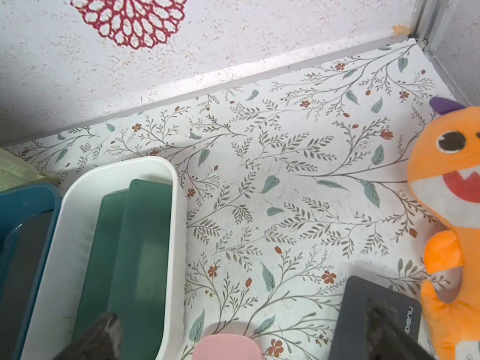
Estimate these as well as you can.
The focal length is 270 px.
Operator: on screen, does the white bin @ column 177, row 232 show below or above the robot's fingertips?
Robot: In the photo, the white bin @ column 177, row 232 is above the robot's fingertips.
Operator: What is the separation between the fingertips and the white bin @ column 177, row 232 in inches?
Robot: The distance from the fingertips to the white bin @ column 177, row 232 is 9.0 inches.
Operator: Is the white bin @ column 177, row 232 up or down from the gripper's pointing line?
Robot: In the gripper's own frame, the vertical direction toward the white bin @ column 177, row 232 is down.
